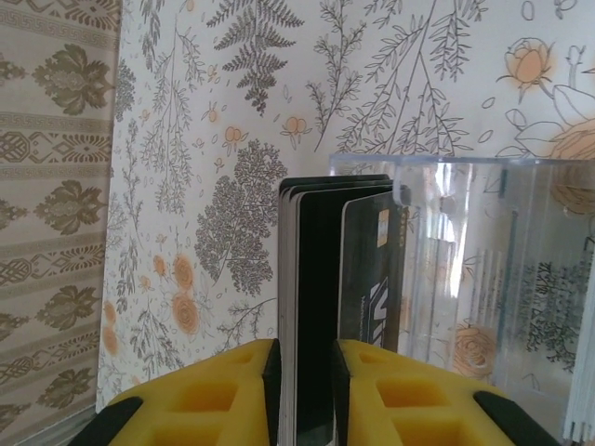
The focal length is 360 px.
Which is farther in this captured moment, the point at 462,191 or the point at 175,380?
the point at 462,191

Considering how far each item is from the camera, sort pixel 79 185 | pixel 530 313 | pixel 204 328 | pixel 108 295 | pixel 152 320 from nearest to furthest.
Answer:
pixel 530 313 < pixel 204 328 < pixel 152 320 < pixel 79 185 < pixel 108 295

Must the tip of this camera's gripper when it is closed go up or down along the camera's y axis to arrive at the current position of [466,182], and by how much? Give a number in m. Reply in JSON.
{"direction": "up", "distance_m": 0.055}

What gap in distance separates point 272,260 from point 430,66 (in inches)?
6.41

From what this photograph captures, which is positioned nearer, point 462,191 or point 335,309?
point 335,309

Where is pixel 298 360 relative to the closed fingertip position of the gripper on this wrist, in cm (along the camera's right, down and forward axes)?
(-0.2, 0.3, 0.6)

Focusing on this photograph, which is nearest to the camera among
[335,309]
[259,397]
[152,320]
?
[259,397]

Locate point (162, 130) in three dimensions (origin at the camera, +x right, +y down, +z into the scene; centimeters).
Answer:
(-12.6, -8.5, 32.8)

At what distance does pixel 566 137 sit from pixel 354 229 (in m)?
0.122

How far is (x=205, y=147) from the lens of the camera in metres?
0.296

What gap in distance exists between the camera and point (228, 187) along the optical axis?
11.27 inches

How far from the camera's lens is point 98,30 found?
0.365 meters

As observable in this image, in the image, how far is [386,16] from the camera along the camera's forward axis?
194 millimetres

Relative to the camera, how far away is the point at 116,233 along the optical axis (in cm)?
40.7

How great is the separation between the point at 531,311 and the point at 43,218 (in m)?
0.460

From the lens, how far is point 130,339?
1.389ft

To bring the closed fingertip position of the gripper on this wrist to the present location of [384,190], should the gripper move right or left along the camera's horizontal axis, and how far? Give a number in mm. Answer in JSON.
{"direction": "right", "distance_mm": 25}

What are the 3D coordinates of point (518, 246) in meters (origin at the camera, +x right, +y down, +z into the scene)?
(0.104, 0.011, 0.172)

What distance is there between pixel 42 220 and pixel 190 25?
0.277 meters

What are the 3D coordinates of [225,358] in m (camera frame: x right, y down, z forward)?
(-0.017, 0.030, 0.080)

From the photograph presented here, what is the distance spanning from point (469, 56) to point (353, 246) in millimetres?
132

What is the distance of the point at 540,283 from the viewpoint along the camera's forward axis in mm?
169

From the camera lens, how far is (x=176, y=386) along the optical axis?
71 millimetres

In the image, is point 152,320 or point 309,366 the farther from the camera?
point 152,320

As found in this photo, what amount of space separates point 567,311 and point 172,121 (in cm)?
30.9

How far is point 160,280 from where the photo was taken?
1.199 ft

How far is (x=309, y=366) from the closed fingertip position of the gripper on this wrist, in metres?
0.010
